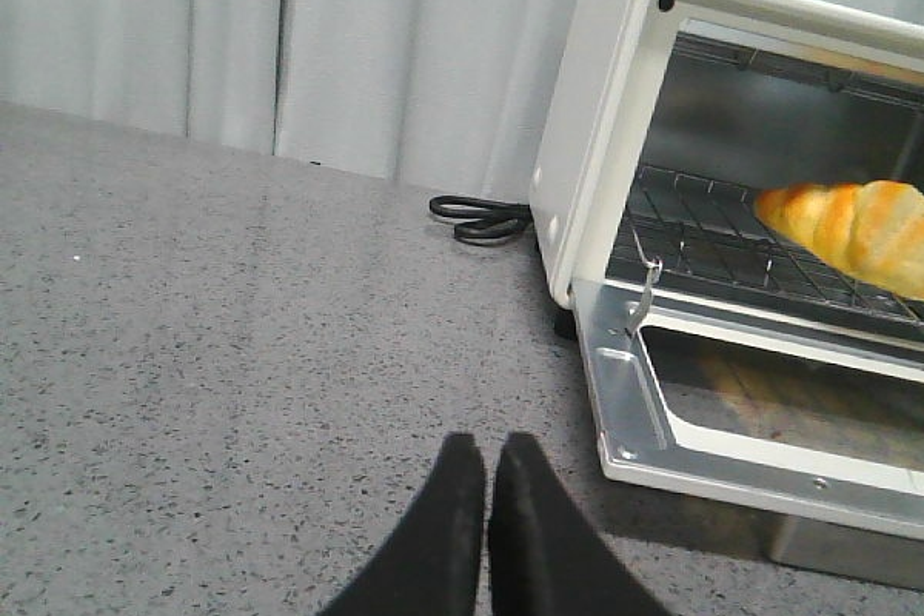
if the hand moves 20 centimeters straight ahead, does it still fall short of the cream-white oven at <592, 134>
(Y/N) Y
Relative to my gripper, is the golden striped bread at <881, 241> on the left or the right? Going by the photo, right.
Would the hand remain short of the golden striped bread at <881, 241> following a 40 centimeters forward move along its axis? (Y/N) N
Which way should I jog the tool to line it up with the cream-white oven at <592, 134>, left or right? I'd say right.
